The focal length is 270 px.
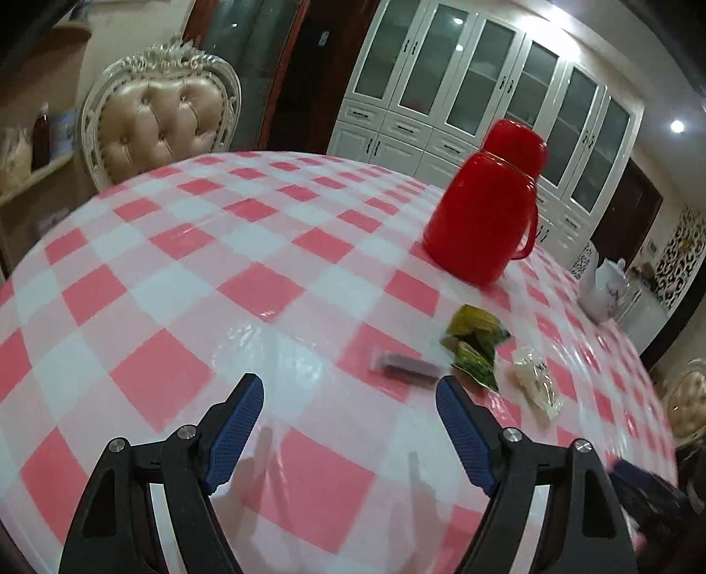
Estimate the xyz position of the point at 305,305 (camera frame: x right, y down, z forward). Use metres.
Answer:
(-0.035, 0.001, 0.221)

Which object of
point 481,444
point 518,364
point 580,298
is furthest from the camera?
point 580,298

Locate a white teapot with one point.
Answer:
(602, 287)

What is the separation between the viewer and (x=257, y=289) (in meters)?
0.22

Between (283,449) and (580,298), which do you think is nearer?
(283,449)

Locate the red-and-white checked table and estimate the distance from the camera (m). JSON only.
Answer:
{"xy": [177, 274], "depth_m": 0.200}

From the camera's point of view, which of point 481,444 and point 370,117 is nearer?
point 481,444

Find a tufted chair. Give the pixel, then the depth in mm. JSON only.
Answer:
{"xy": [163, 119], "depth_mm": 511}

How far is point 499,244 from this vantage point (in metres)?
0.32

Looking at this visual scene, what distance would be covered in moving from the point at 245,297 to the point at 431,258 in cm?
26.3

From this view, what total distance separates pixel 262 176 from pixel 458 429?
1.556 ft

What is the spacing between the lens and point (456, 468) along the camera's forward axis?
14.5 cm

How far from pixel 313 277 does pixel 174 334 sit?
0.14m

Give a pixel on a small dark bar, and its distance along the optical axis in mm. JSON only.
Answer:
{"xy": [404, 367], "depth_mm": 191}

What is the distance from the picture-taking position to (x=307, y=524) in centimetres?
10.2

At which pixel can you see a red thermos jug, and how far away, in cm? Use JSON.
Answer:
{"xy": [486, 203], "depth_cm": 29.3}

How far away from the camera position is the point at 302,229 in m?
0.32

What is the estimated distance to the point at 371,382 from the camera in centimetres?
18.3

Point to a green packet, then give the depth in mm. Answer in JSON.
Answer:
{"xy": [475, 340], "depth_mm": 214}

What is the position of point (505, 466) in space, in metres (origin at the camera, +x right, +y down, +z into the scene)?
(0.047, 0.048, 0.060)

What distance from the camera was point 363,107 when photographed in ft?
5.76

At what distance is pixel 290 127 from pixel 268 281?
7.498 feet

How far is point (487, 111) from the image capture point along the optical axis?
1422mm
